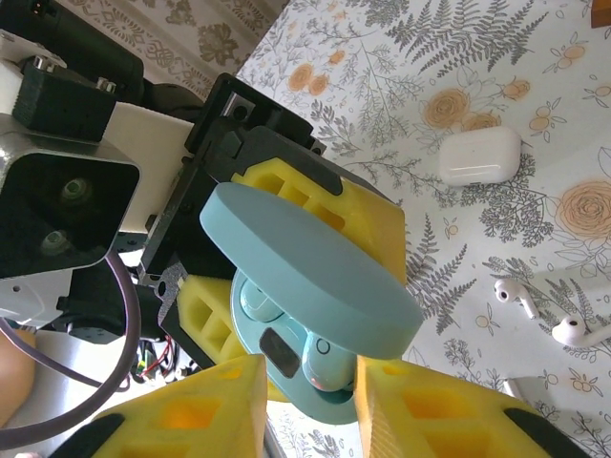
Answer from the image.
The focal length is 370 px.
I need the actual distance from the spot at pixel x=311, y=299 to the white pebble-shaped case at x=479, y=156, not the on-screen one. Reply in plain English. A string stretched from the spot at pixel x=311, y=299 to the white pebble-shaped case at x=479, y=156 would measure 258 mm.
Can you tell if the spot at pixel x=47, y=182 is closer to the camera than the spot at pixel x=458, y=221? yep
How far away from the viewer does the white pebble-shaped case at x=479, y=156 sit? Reply in plain English. The white pebble-shaped case at x=479, y=156 appears at a camera distance of 282 mm.
I need to know if the spot at pixel x=465, y=189 is closer than 700 mm to the camera. yep
Who's farther from the camera here, the spot at pixel x=206, y=65 or the spot at pixel x=122, y=59? Reply in plain English. Of the spot at pixel x=206, y=65 and the spot at pixel x=122, y=59, the more distant from the viewpoint is the spot at pixel x=206, y=65.
Give me the range from the camera to the spot at pixel x=311, y=299. Reply in plain English. In this image, the depth of the spot at pixel x=311, y=299 is roughly 70 mm.
From this vantage point, how far off is the spot at pixel x=404, y=315? Reply in plain English. Along the camera's viewing axis, the spot at pixel x=404, y=315 is 74 mm out.
Find the distance between the spot at pixel x=465, y=189 and the spot at pixel x=122, y=59. Reply in plain English. The distance from the spot at pixel x=465, y=189 to the spot at pixel x=122, y=59 is 255 mm.
